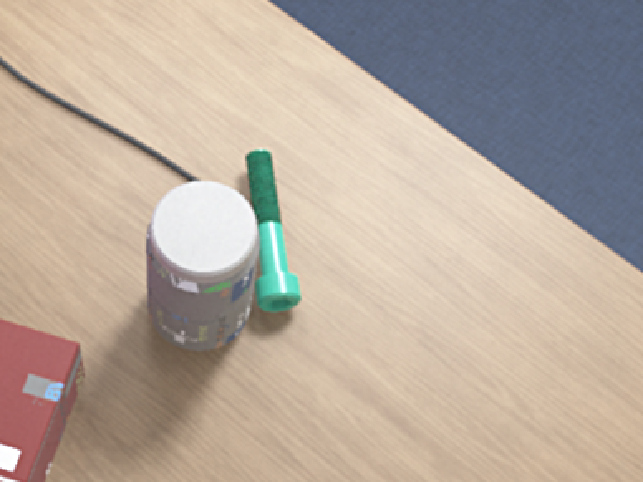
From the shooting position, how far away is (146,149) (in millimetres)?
980

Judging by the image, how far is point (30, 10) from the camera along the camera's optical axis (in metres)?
1.03

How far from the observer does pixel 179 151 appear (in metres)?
0.99

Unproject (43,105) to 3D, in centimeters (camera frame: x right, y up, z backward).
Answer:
(-20.6, 10.1, -99.3)

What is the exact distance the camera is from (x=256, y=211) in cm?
95.1

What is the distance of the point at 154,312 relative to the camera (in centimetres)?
89.2

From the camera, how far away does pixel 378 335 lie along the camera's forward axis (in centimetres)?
94.0

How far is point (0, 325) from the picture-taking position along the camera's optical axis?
846 mm

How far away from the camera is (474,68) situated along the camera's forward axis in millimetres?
2163

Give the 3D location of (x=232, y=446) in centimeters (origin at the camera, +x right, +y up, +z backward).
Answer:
(-5.9, -13.7, -89.3)

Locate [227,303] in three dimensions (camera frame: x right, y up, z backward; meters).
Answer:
(-0.059, -0.040, -0.854)

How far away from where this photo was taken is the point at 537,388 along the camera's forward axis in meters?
0.94
